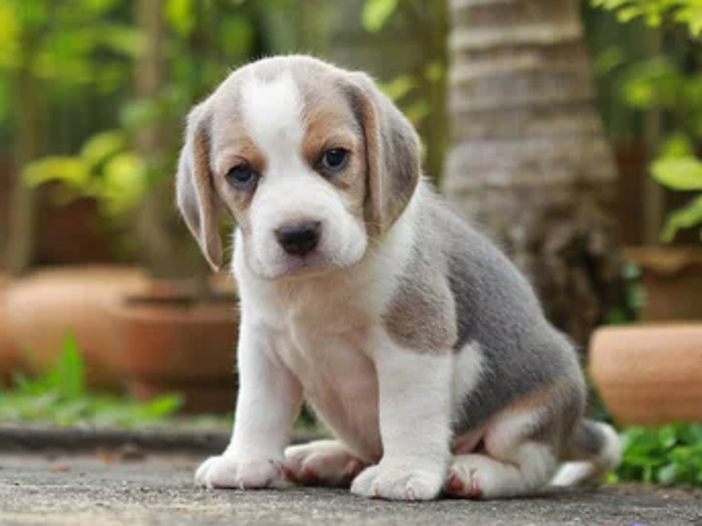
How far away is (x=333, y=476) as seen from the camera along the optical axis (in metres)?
4.23

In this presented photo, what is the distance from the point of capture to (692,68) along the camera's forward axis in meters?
8.40

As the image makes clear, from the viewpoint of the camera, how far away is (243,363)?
13.3 feet

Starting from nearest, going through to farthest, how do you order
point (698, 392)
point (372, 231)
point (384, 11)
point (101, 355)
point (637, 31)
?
point (372, 231)
point (698, 392)
point (384, 11)
point (101, 355)
point (637, 31)

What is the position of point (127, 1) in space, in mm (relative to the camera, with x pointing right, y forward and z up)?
(-1854, 12803, 2176)

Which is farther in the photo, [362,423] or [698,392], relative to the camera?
[698,392]

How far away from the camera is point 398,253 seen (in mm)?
3870

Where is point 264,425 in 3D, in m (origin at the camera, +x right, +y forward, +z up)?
(-0.22, 4.01, -0.42)

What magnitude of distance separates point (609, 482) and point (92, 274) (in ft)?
16.2

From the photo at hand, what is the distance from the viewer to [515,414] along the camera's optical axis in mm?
4021

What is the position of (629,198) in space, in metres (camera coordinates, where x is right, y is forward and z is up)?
(1.70, 9.41, 0.39)

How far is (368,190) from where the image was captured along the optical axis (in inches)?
149

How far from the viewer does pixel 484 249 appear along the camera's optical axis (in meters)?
4.25

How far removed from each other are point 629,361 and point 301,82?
1.71 m

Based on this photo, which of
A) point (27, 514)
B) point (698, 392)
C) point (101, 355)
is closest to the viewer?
point (27, 514)

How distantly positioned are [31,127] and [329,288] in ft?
18.0

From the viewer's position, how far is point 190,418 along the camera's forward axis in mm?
6723

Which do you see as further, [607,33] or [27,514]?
[607,33]

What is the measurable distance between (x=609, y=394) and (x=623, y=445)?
169mm

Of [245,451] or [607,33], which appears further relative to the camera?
[607,33]

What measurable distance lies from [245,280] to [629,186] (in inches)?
228

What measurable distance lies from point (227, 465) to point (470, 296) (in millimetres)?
770

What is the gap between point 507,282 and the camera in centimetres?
419
